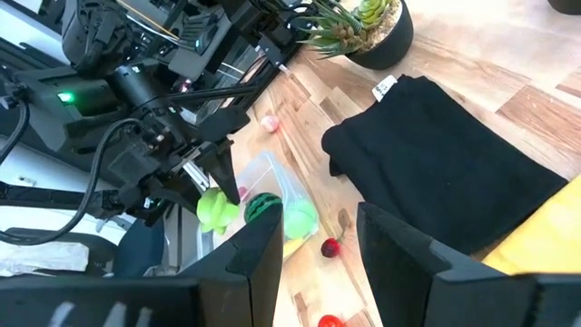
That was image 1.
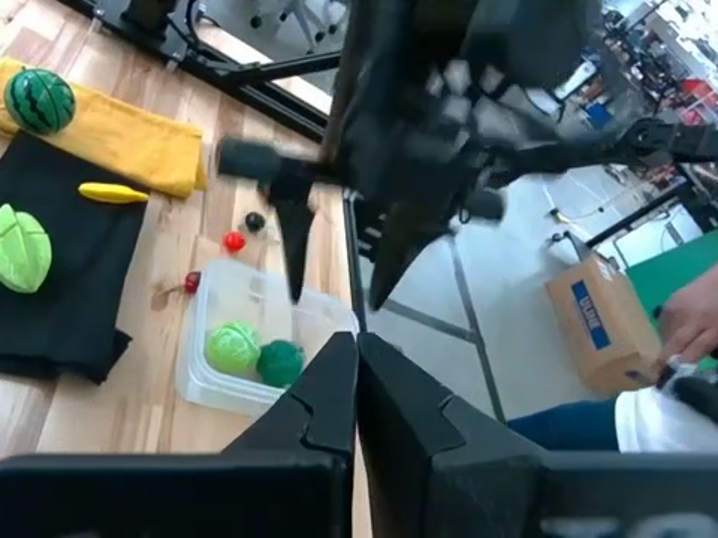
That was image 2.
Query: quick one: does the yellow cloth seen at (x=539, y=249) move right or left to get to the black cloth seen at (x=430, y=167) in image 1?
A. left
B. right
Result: A.
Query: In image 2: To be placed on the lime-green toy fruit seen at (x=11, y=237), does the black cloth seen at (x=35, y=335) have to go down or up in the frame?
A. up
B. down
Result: A.
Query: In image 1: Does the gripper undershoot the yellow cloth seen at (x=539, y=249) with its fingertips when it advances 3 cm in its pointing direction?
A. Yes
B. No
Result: A.
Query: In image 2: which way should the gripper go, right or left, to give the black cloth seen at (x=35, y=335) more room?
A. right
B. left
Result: A.
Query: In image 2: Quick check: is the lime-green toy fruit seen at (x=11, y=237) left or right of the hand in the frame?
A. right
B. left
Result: B.
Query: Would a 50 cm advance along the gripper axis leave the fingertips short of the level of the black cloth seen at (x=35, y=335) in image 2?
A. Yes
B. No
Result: B.
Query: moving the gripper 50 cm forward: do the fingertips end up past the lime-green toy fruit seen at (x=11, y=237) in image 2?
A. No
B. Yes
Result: B.
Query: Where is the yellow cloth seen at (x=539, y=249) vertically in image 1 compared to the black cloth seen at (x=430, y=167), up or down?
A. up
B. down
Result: B.
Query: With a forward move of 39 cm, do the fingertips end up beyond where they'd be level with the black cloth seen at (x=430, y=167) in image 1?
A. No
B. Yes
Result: B.
